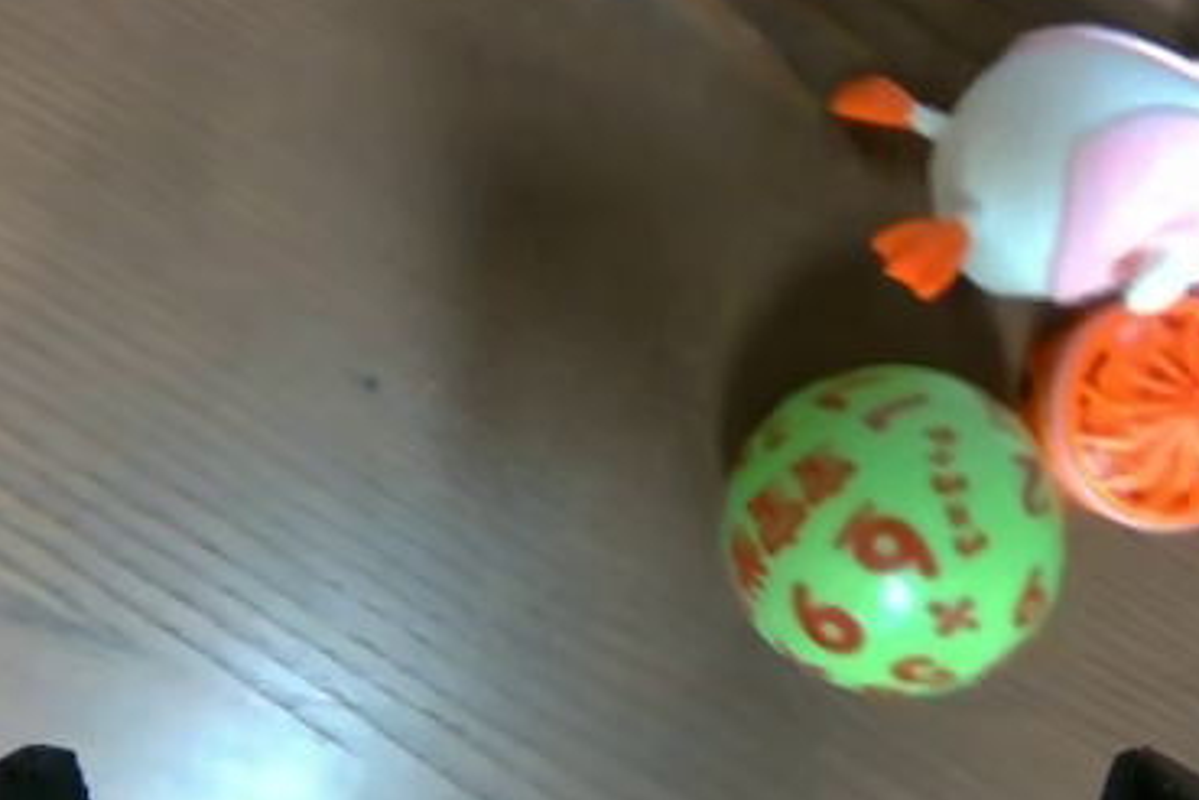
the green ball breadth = 0.060 m
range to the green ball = 0.186 m
